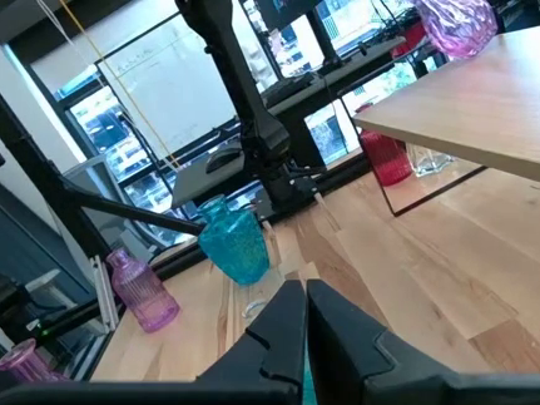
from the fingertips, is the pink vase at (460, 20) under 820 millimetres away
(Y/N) Y
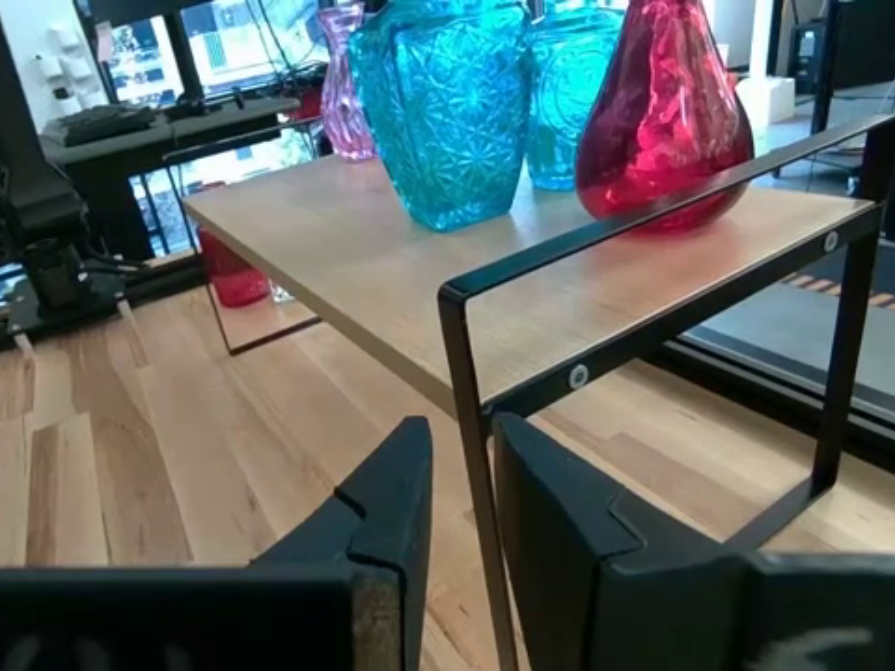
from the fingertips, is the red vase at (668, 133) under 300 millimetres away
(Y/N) Y
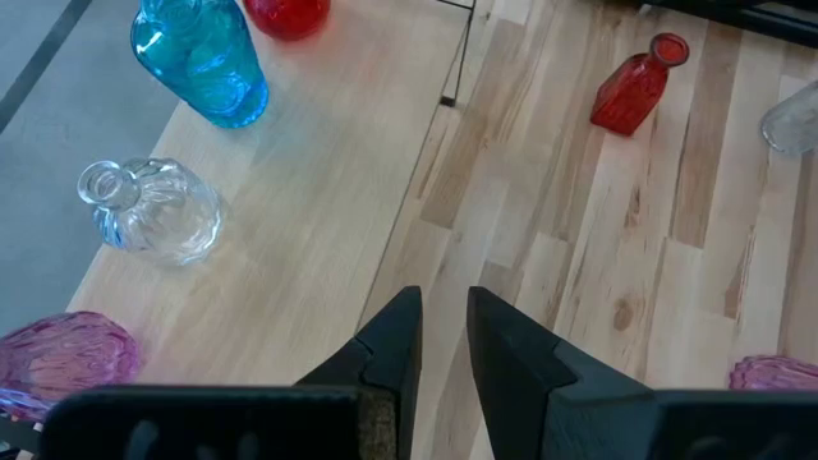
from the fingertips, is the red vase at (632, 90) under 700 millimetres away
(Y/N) Y
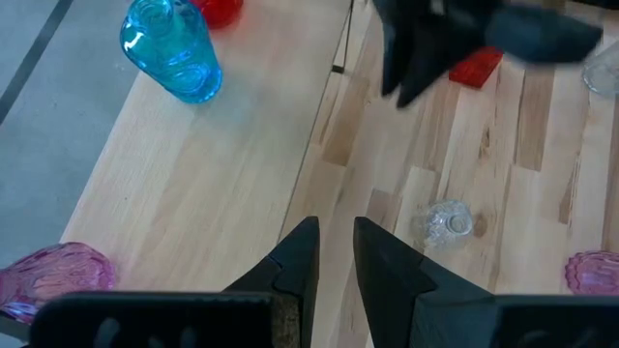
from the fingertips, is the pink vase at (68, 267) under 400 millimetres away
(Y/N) Y
